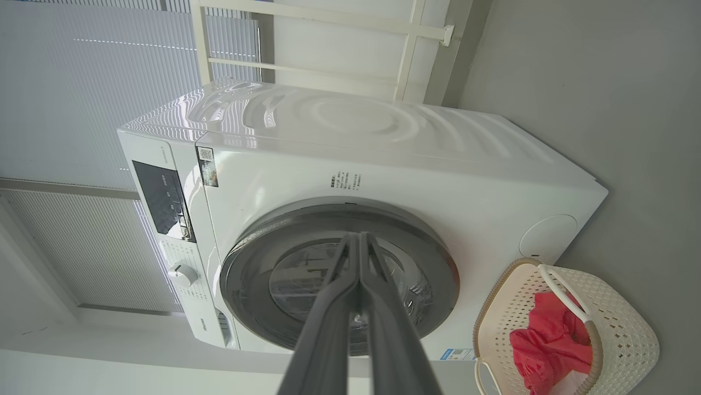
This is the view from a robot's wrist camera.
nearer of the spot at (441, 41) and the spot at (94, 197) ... the spot at (441, 41)
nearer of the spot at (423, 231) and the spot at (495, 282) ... the spot at (423, 231)
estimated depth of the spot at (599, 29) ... 49 cm
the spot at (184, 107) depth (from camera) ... 51 cm
